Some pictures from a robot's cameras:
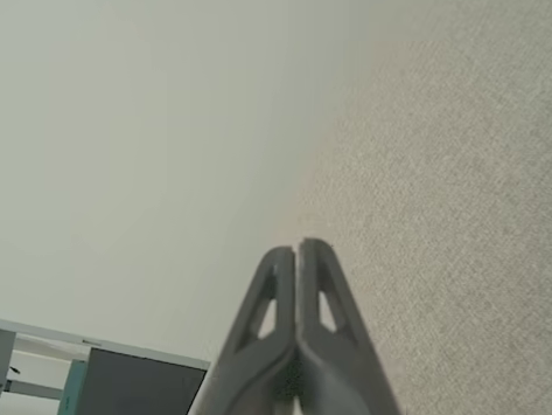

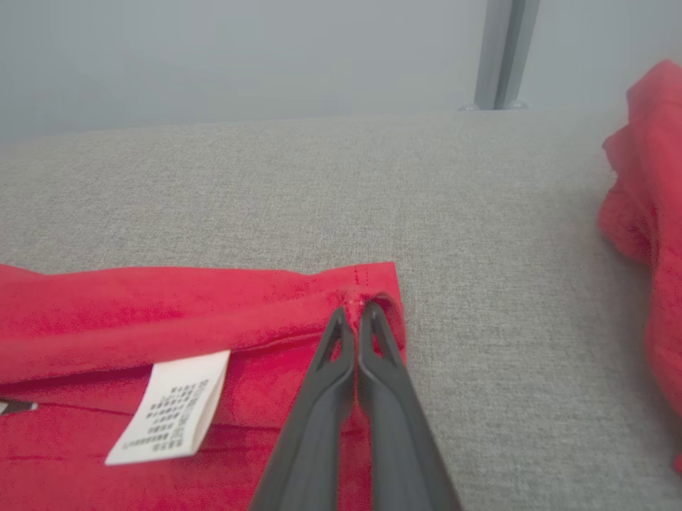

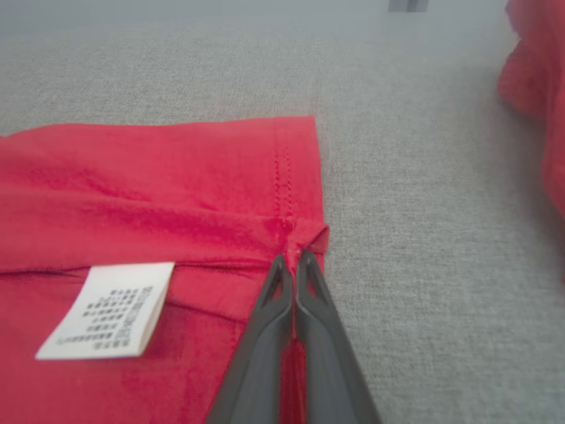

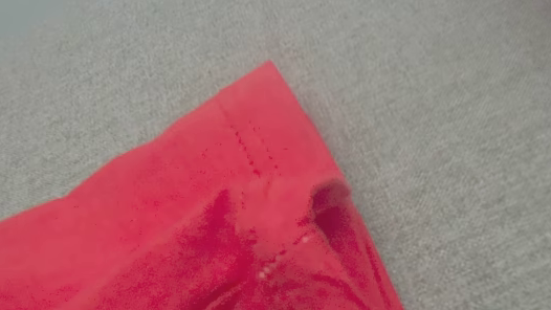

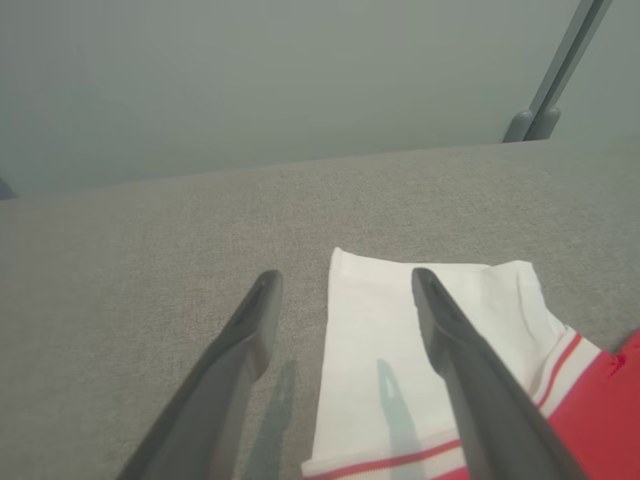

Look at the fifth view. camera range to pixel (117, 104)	41 cm
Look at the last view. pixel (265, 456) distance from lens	13 cm
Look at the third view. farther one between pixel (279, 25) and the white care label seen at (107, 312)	Pixel (279, 25)
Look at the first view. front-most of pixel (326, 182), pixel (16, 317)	Pixel (326, 182)
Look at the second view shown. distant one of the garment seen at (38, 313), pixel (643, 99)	The garment seen at (38, 313)
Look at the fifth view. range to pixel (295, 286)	19 cm
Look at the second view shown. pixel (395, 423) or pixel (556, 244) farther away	Pixel (556, 244)
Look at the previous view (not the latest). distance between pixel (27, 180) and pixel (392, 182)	13 cm
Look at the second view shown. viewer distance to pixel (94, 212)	23 cm
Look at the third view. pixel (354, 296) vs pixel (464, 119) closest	Pixel (354, 296)
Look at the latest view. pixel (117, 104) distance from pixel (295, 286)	37 cm
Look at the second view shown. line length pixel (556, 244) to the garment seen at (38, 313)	24 cm
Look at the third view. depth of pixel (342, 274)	10 cm
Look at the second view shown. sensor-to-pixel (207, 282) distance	16 cm
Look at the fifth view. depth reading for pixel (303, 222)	22 cm
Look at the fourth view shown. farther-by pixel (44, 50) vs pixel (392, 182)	14 cm
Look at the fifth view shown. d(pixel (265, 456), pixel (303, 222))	14 cm
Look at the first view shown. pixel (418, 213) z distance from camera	29 cm
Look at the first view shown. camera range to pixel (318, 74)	80 cm
